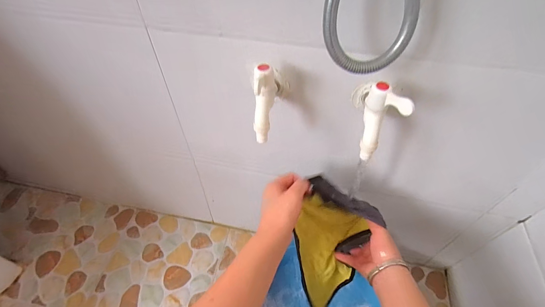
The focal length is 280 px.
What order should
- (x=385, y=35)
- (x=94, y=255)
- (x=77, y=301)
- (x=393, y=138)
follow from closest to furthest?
(x=385, y=35)
(x=393, y=138)
(x=77, y=301)
(x=94, y=255)

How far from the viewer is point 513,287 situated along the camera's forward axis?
0.522 metres

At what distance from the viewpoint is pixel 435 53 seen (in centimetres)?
32.9

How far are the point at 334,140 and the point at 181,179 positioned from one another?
70.8 cm

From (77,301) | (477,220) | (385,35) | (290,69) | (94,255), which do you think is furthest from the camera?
(94,255)

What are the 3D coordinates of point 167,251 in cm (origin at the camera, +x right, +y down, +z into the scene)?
(-29.7, 27.8, 79.2)

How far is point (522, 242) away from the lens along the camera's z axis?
523mm

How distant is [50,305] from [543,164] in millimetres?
1089

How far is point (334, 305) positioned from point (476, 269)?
13.10 inches

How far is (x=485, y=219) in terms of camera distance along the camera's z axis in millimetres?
555

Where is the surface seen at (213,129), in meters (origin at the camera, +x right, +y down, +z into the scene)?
(-0.122, -0.049, 0.576)

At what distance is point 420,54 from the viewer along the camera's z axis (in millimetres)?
335

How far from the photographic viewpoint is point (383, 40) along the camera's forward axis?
32.3 cm

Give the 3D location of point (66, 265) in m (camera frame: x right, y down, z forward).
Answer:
(-0.574, 0.312, 0.774)

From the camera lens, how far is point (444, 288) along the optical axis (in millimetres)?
721

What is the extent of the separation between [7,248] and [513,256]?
124.9 centimetres

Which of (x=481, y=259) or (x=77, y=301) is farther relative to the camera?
(x=77, y=301)

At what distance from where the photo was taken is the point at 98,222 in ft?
2.783

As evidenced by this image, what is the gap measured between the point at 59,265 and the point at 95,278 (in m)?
0.124

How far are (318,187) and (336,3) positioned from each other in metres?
0.276

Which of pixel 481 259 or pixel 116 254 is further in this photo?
pixel 116 254

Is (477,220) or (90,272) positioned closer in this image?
(477,220)

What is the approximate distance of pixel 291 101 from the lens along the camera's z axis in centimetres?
43.0
